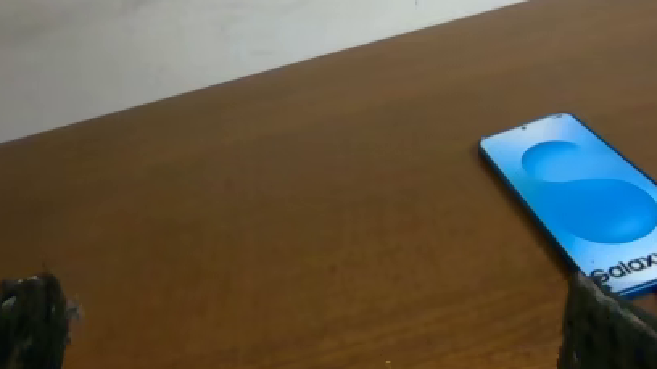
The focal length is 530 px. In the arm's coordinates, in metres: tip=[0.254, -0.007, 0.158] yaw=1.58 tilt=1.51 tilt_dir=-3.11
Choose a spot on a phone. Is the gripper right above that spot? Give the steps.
Phone: at (633, 239)
Where the gripper would land: below the picture
Error right in the picture ≈ 0.132 m
Error up in the picture ≈ 0.151 m
Picture right, in the arm's axes = (cos(yaw), sin(yaw)) = (cos(1.58), sin(1.58)) = (-0.009, 1.000)
Picture up, in the arm's axes = (-sin(yaw), cos(yaw)) = (-1.000, -0.009)
Move = error right * picture right + error up * picture up = 0.132 * (-0.009, 1.000) + 0.151 * (-1.000, -0.009) = (-0.152, 0.131) m
New position = tip + move = (0.254, -0.007) + (-0.152, 0.131) = (0.102, 0.124) m
Distance to move = sqrt((-0.152)^2 + 0.131^2) = 0.201 m
Lined up (within 0.02 m)? 0.201 >= 0.02, so no
